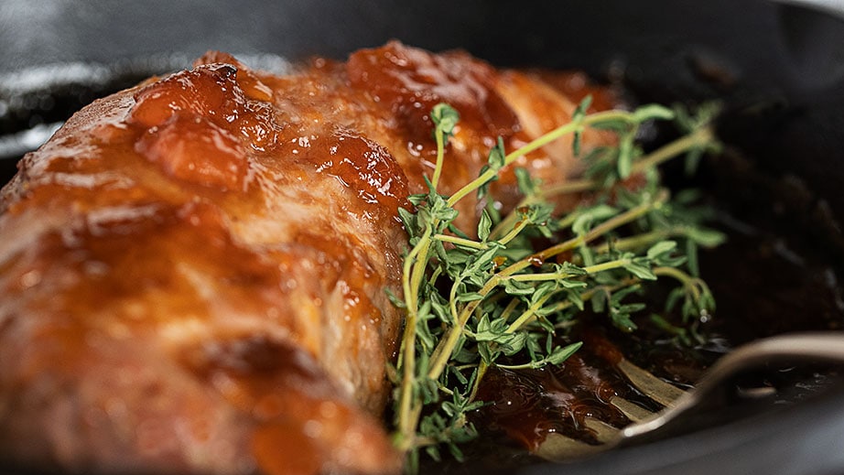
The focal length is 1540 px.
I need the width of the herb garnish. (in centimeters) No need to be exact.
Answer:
Maybe 6 cm.
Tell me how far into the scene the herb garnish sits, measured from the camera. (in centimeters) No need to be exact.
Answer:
It's about 29 cm away.
